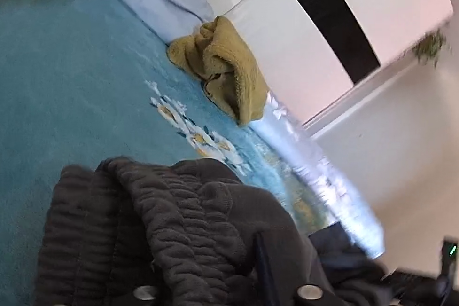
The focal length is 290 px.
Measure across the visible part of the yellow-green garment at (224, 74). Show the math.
Actual size ≈ 24.2 cm
Edges: (194, 32), (256, 119)
Apparent size = √((256 − 194)² + (119 − 32)²) = 107 px
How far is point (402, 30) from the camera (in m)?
1.725
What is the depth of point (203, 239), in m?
0.093
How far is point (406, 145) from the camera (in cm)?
255.1
